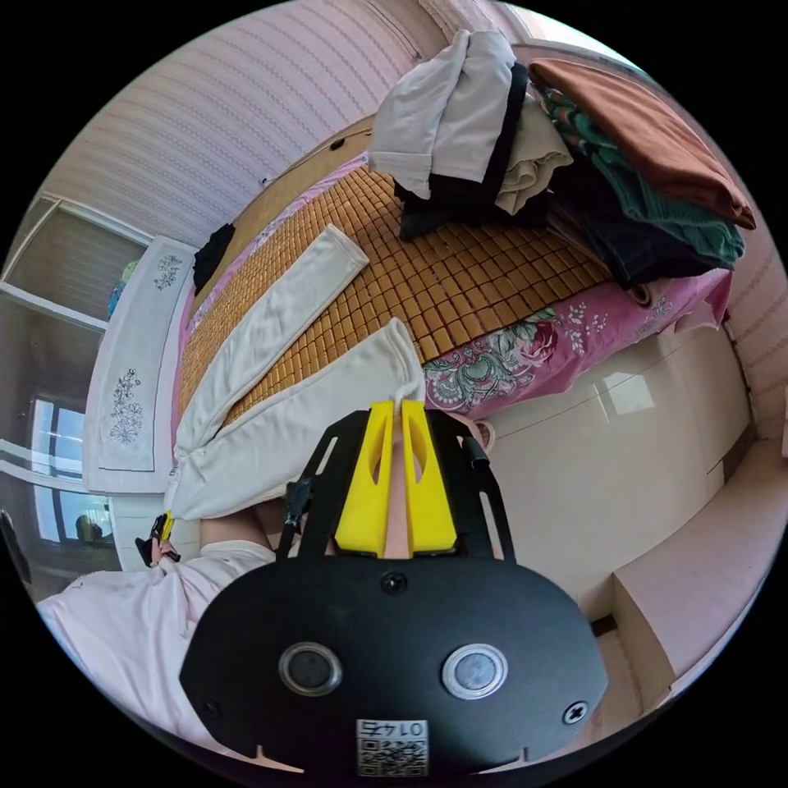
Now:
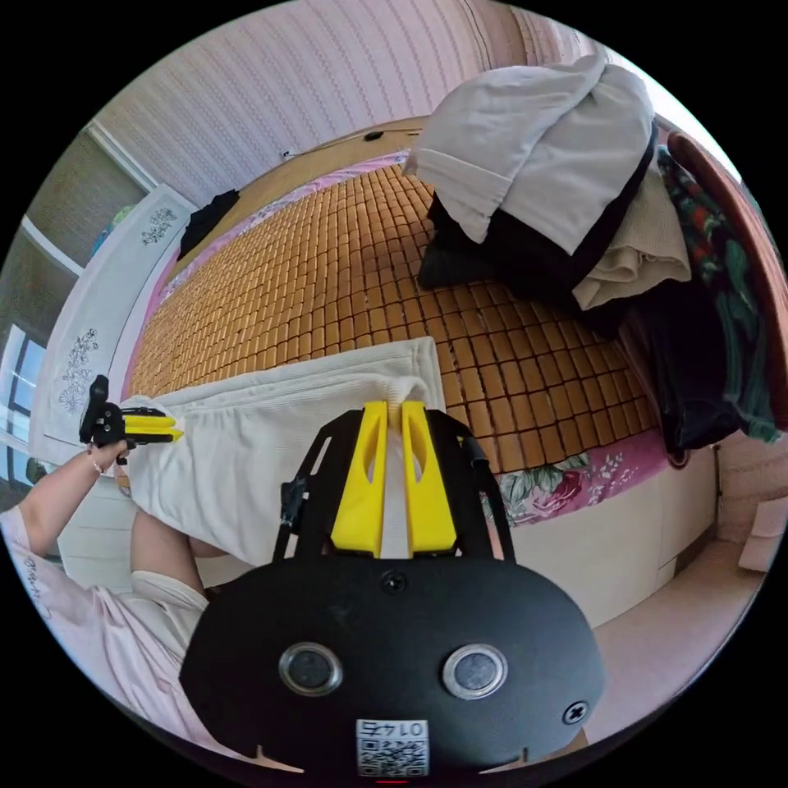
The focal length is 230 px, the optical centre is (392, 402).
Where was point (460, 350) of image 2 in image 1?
[438, 269]
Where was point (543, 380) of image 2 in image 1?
[501, 270]
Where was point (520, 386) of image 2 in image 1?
[485, 278]
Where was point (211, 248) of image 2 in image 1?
[227, 273]
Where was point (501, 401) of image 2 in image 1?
[474, 290]
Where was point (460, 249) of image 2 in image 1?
[422, 209]
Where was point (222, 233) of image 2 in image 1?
[233, 259]
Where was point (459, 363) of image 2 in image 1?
[439, 277]
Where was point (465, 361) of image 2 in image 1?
[443, 275]
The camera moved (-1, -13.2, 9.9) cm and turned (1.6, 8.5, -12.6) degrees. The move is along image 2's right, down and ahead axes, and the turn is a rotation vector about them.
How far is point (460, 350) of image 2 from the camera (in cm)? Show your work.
Match in image 1: (438, 269)
Lens distortion: too large to triangulate
Depth by eye ≈ 26.0 cm
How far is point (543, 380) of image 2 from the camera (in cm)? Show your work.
Match in image 1: (501, 270)
Lens distortion: too large to triangulate
Depth by eye ≈ 22.7 cm
